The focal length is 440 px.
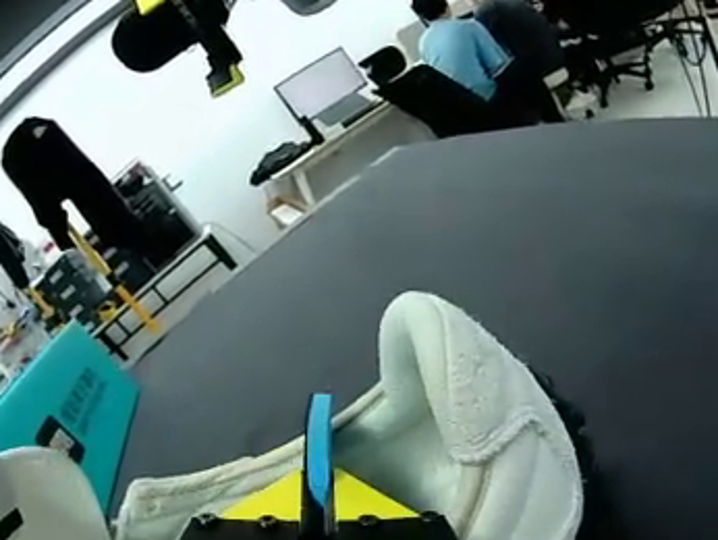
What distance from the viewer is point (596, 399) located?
0.177m

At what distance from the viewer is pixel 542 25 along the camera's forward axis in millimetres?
2259

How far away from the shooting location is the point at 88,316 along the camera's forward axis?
240.5 centimetres

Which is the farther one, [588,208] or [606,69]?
[606,69]

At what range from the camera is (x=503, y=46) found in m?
2.242

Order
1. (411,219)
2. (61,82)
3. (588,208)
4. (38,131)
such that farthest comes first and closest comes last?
1. (61,82)
2. (38,131)
3. (411,219)
4. (588,208)

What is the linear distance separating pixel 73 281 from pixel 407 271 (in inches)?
104.69

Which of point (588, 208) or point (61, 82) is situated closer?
point (588, 208)

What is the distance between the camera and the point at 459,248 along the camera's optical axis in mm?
390

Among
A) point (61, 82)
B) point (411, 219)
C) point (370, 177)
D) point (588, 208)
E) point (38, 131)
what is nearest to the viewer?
point (588, 208)

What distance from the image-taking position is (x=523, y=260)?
1.018 feet

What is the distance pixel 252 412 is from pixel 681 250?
1.146 ft

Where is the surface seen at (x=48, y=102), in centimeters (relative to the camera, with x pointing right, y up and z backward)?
(-220.8, 128.5, -244.4)

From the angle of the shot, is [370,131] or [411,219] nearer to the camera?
[411,219]

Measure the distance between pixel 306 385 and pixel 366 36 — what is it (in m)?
3.305

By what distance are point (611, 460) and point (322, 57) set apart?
322.3 cm

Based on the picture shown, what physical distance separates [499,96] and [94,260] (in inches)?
92.24

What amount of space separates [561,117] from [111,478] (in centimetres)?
282.0

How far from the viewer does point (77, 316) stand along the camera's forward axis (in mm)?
2375

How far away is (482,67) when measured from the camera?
83.69 inches

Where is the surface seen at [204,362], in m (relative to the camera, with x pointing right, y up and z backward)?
(-0.200, -0.118, -0.535)

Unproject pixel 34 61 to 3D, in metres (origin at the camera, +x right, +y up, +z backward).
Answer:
(-2.147, 1.497, -2.131)

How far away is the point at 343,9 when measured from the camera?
2961 millimetres
